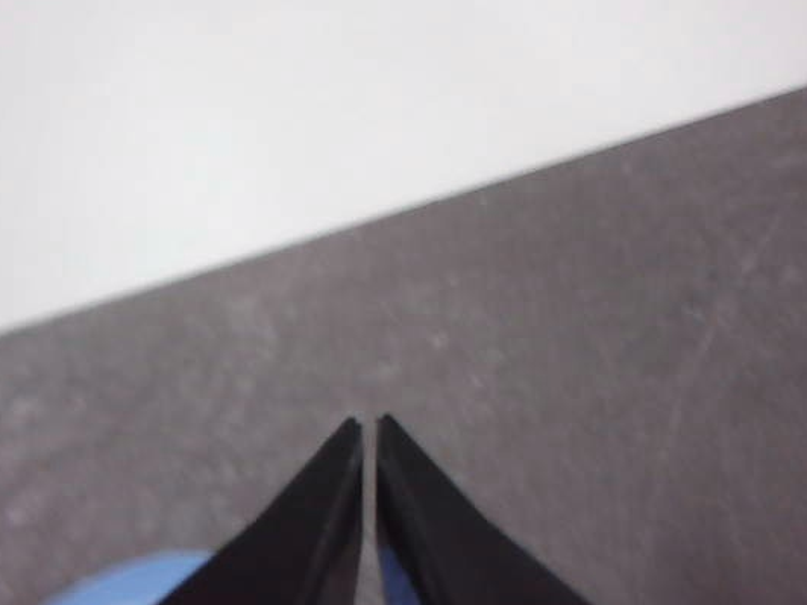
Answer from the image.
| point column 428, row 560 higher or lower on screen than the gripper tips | lower |
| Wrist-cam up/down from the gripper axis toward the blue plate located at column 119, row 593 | down |
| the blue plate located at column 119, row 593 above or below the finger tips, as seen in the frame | below |
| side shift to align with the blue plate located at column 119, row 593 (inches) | left: 5.1 |
